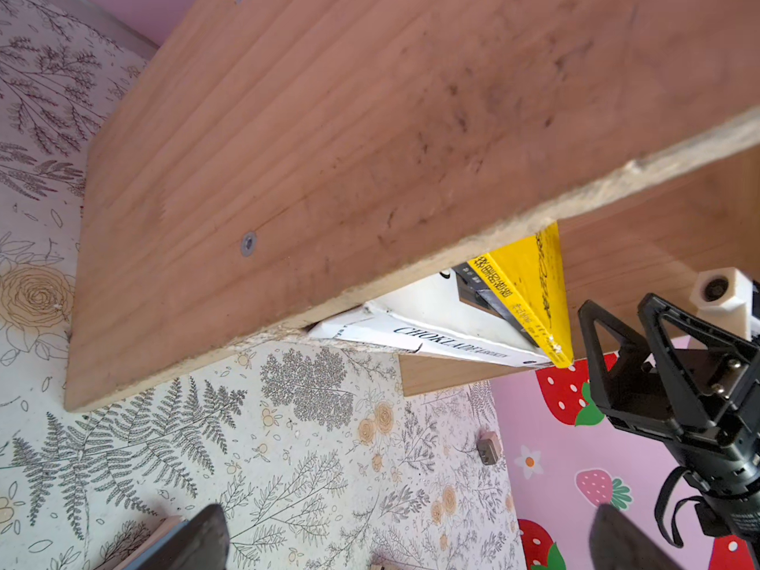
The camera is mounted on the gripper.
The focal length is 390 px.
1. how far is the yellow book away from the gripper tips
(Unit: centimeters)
15.6cm
